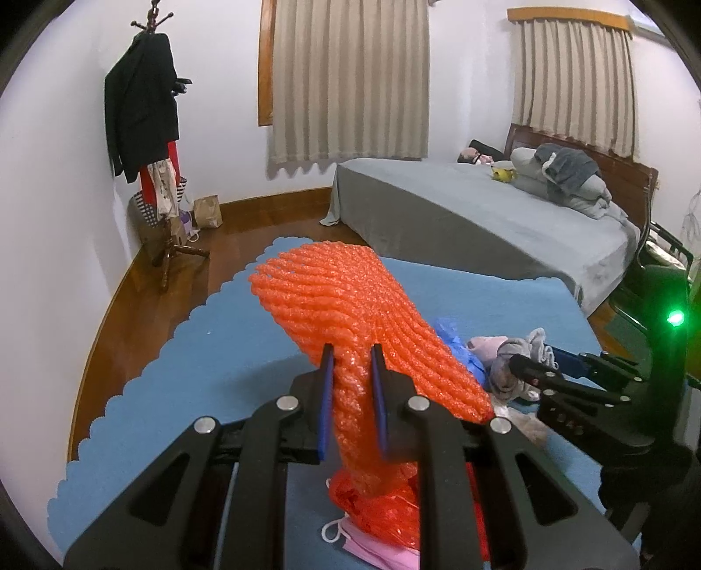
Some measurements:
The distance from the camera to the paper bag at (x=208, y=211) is 189.9 centimetres.
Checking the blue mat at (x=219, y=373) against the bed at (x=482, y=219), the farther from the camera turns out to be the bed.
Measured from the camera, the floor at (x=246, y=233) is 189.1 centimetres away.
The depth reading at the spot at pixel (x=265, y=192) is 216.4 centimetres.
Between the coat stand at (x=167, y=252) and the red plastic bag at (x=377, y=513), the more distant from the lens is the coat stand.
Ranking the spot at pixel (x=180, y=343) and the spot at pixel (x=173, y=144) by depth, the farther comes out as the spot at pixel (x=173, y=144).
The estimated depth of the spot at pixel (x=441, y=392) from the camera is 11.5 centimetres.
